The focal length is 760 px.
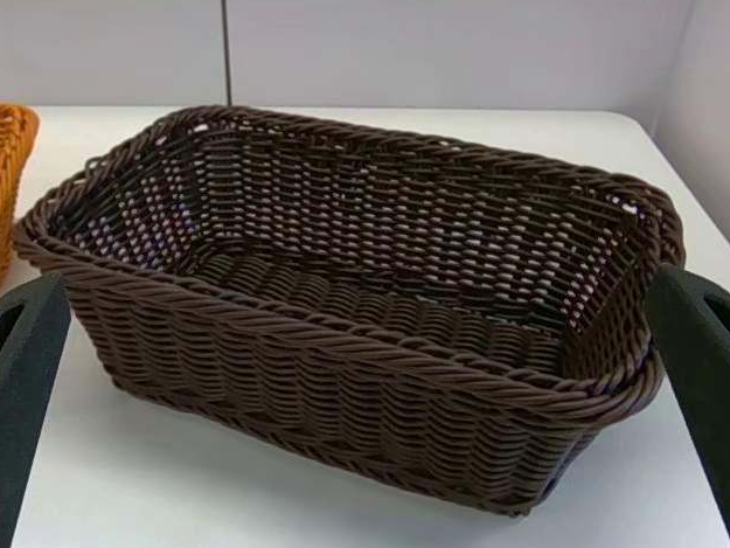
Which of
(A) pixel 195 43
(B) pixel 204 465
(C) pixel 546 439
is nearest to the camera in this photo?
(C) pixel 546 439

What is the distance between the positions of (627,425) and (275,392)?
0.168 meters

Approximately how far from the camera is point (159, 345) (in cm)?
31.0

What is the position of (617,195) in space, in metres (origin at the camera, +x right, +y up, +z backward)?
(0.117, 0.036, -0.373)

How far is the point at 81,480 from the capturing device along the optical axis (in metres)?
0.310

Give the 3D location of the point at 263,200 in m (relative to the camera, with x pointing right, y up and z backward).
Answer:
(-0.061, 0.043, -0.442)

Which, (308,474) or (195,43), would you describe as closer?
(308,474)

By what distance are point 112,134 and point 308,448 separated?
0.369 metres

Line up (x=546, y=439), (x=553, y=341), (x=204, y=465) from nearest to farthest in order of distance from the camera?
1. (x=546, y=439)
2. (x=204, y=465)
3. (x=553, y=341)

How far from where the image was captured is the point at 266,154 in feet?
1.422

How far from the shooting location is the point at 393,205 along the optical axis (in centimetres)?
41.6

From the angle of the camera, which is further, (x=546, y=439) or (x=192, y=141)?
(x=192, y=141)

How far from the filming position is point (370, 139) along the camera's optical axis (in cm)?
41.1

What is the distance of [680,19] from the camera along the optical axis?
62.5 cm

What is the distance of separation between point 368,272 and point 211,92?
0.956ft

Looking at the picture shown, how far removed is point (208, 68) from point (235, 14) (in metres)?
0.050

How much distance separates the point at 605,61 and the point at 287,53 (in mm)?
256

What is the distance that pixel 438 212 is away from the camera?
408 millimetres

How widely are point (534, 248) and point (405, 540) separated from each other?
0.168 m

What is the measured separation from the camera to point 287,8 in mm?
601

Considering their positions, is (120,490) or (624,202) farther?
(624,202)

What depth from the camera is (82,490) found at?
0.307 metres

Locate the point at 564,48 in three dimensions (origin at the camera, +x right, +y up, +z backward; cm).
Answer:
(15.6, 17.9, -63.3)
